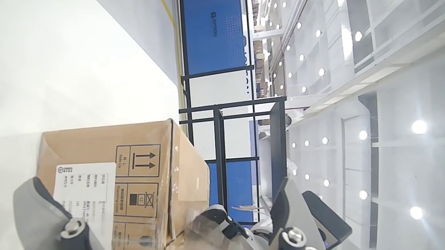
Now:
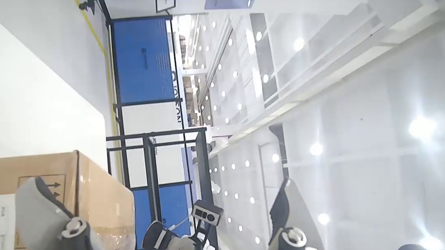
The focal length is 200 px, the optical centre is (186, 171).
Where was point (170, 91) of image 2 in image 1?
[240, 58]
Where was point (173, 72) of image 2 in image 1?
[244, 36]
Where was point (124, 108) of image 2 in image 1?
[191, 80]
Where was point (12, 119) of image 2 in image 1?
[102, 89]
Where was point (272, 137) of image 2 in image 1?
[362, 110]
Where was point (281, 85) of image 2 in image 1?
[379, 44]
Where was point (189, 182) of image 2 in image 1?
[256, 158]
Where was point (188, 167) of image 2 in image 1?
[256, 142]
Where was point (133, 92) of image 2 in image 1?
[201, 62]
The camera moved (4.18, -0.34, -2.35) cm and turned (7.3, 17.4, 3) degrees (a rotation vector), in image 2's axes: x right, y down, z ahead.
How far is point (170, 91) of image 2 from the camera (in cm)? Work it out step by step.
Match in image 1: (240, 58)
Lens distortion: small
Without the rotation = (240, 58) rotated by (-7.3, -17.4, -3) degrees = (172, 91)
Disparity in x = 172 - 170 = 2 px, too small to triangulate
Estimated depth: about 330.3 cm
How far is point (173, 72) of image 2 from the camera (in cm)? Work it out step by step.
Match in image 1: (244, 36)
Lens distortion: too large to triangulate
Estimated depth: about 330.5 cm
